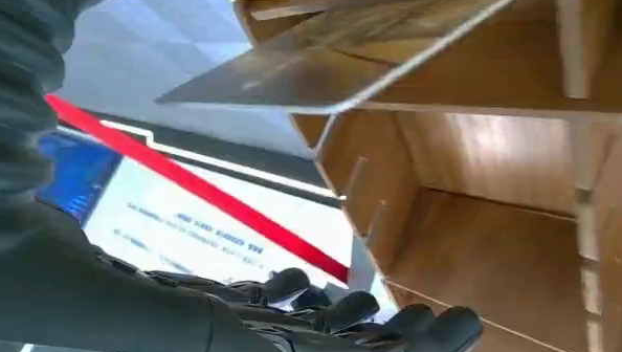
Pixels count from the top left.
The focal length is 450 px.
Q1. Between the box located at <541, 248> and pixel <229, 34>, which is nearer the lens? Tell me briefly.
A1. The nearer one is the box located at <541, 248>.

Q2. Between pixel <542, 351> and pixel <464, 20>, which is nearer the lens? Tell me briefly.
A2. The nearer one is pixel <464, 20>.

Q3. Between pixel <417, 50> and pixel <593, 74>, which is nearer the lens? Tell me briefly.
A3. The nearer one is pixel <417, 50>.

Q4. Between the thin pale card located at <331, 60> and pixel <400, 251>, which is nearer the lens? Tell me briefly.
A4. The nearer one is the thin pale card located at <331, 60>.

